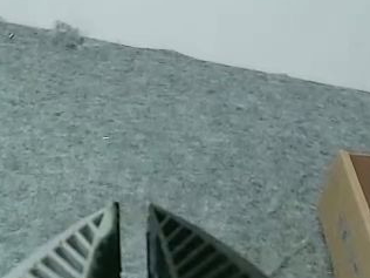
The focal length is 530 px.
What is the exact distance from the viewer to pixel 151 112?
1.375 ft

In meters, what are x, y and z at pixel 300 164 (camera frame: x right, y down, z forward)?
(0.084, 0.019, 0.388)

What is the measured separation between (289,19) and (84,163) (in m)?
0.23

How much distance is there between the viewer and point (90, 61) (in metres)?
0.47

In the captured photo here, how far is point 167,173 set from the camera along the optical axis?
1.190 feet

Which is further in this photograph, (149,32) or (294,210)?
(149,32)

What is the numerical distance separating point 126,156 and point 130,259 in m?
0.09

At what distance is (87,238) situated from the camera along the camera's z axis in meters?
0.12

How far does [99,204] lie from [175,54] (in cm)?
21.3

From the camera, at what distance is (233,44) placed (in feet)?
1.60

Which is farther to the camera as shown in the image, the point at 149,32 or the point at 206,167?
the point at 149,32

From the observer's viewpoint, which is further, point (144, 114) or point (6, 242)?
point (144, 114)

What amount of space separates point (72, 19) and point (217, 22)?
13.9cm

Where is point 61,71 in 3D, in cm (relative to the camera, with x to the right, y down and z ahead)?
(-10.7, -5.8, 45.3)

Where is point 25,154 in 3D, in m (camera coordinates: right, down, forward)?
(-0.111, 0.011, 0.364)

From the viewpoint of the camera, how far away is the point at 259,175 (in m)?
0.37

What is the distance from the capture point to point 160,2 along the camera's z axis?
47.6 cm

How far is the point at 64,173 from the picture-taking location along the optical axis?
35.2cm

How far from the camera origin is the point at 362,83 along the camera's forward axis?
48.6 cm

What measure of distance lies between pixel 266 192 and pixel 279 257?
2.20 inches

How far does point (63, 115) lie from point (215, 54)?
165mm
